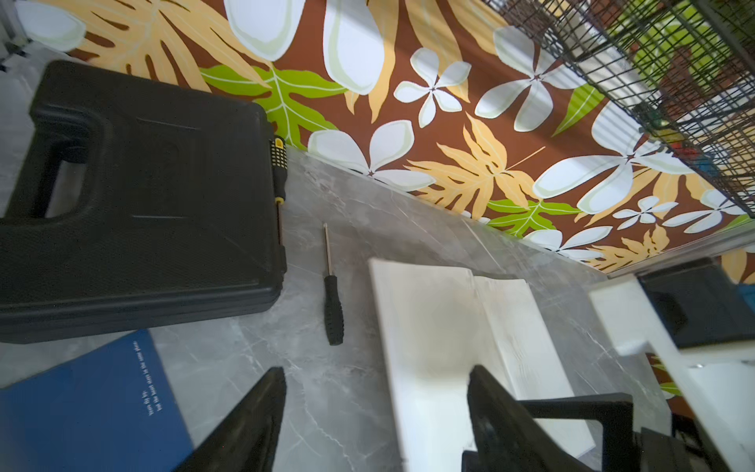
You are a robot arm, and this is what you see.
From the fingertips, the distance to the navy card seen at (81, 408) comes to 0.25 m.
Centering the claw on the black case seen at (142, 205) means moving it 0.19 m left and 0.01 m up.
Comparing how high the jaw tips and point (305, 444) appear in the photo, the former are higher.
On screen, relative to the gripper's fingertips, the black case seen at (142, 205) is higher.
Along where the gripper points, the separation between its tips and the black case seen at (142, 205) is 0.14 m.
